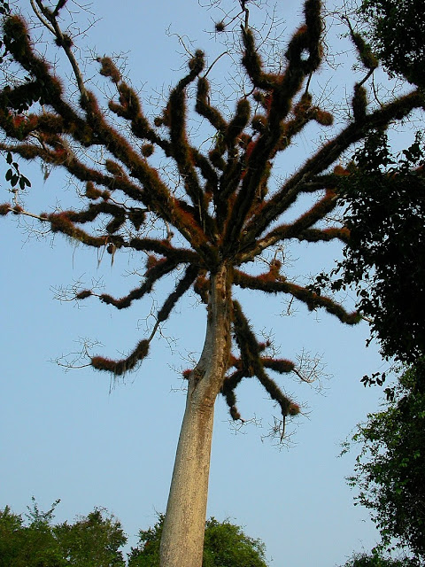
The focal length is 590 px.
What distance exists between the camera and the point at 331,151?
10242 mm

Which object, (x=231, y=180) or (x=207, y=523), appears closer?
(x=231, y=180)

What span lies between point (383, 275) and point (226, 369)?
3960 millimetres

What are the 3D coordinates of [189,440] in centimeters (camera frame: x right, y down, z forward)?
(-35, 236, 883)

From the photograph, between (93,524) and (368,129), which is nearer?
(368,129)

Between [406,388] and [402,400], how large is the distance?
644 cm

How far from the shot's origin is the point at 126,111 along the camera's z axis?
9.98m

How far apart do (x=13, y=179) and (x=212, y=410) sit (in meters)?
5.58

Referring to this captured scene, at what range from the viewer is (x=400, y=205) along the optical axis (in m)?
6.11

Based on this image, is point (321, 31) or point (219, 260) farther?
point (219, 260)

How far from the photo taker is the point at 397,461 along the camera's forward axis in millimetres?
12742

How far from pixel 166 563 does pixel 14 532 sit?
27.2 ft

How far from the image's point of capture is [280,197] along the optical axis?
34.7 feet

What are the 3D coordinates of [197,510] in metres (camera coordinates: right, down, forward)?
(-0.20, 3.17, 8.20)

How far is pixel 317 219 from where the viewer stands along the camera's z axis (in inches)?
442

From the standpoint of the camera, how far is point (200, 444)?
28.9 ft

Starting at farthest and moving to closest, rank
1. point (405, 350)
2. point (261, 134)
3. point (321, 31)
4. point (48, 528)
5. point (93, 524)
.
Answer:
point (93, 524) → point (48, 528) → point (261, 134) → point (321, 31) → point (405, 350)

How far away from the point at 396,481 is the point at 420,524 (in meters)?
0.97

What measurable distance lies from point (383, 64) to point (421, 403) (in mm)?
7167

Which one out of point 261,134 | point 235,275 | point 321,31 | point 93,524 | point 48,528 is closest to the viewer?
point 321,31

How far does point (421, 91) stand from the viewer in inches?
277

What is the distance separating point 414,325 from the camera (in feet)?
20.7

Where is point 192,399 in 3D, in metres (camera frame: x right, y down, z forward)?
(-0.31, 1.83, 9.28)
